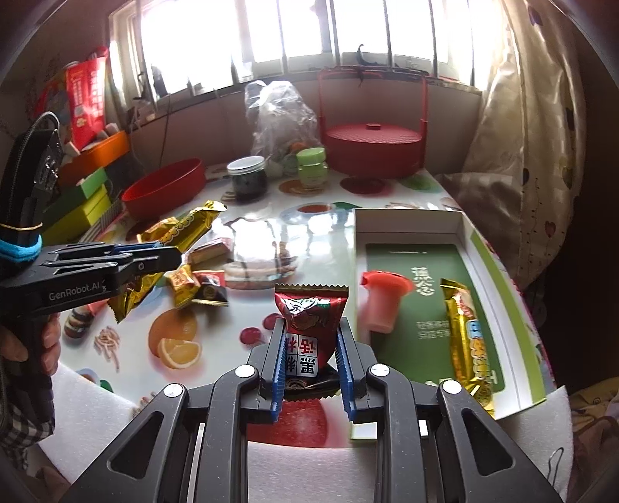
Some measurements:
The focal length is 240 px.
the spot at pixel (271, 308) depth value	23.0 cm
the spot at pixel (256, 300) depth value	23.9 cm
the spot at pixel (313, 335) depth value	10.8 cm
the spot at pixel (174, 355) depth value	19.6 cm
